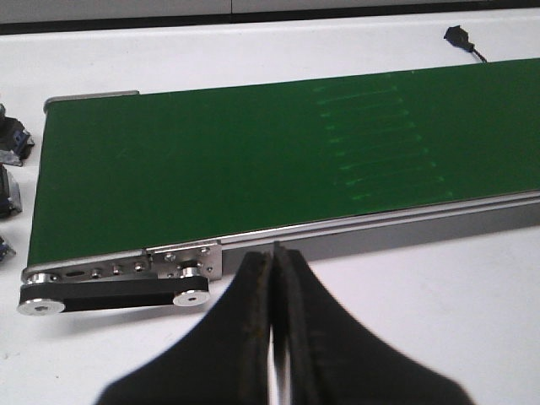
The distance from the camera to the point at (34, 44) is 49.5 centimetres.
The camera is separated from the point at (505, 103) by 39.1 centimetres.
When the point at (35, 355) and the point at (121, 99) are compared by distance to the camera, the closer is the point at (35, 355).
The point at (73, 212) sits 30.0 centimetres from the camera.
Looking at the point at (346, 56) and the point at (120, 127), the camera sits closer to the point at (120, 127).
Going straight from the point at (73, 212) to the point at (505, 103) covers 38.6 centimetres.
